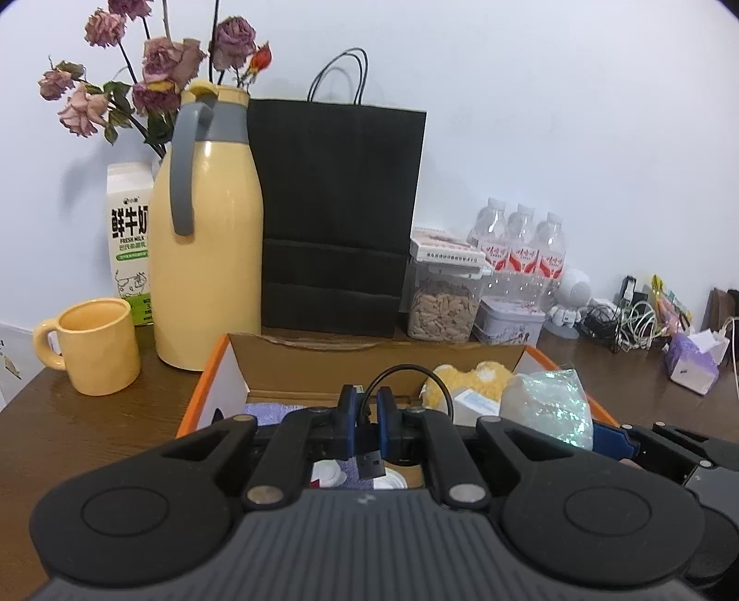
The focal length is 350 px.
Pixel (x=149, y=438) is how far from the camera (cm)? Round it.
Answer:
25
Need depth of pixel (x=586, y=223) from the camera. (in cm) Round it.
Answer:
59
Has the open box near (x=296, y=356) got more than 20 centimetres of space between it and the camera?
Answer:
yes
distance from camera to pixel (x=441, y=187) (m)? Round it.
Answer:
0.55
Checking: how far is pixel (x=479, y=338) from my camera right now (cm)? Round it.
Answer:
53
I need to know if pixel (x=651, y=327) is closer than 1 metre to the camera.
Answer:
yes
